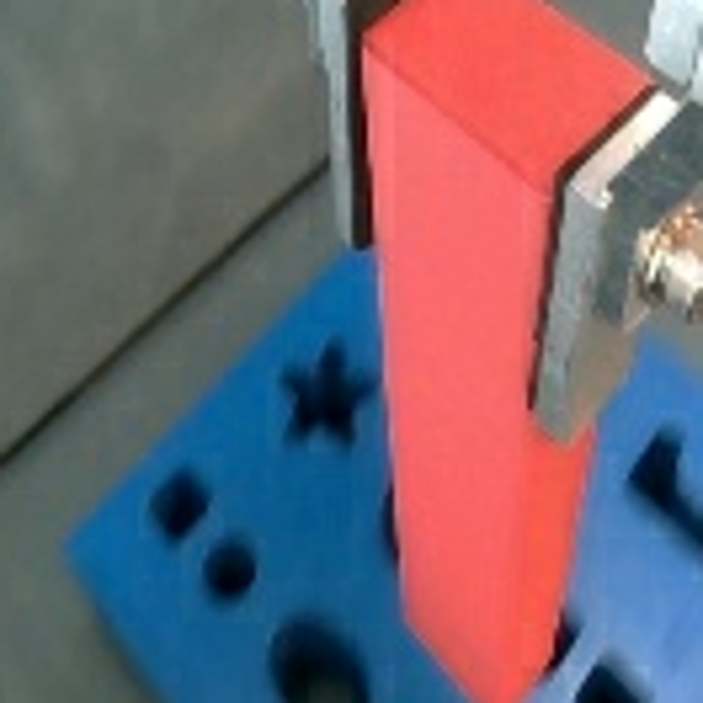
### How far does point (508, 497) lie from the point of view of this shot? (Unit: inches)
About 6 in.

### For this image, is the camera closer to point (551, 450) or not, when compared with point (183, 620)? Write 1 for yes and 0 for no.
1

### Looking at this photo, what's the depth of point (513, 444)? (Unit: inches)
Maybe 6 in.

### I'm wondering how far point (508, 497) is from point (535, 23). (Unit: inches)
Straight line: 3 in.

### Can you tell how far point (221, 130) is from the camera? (Unit: inches)
Point (221, 130) sits about 19 in away.

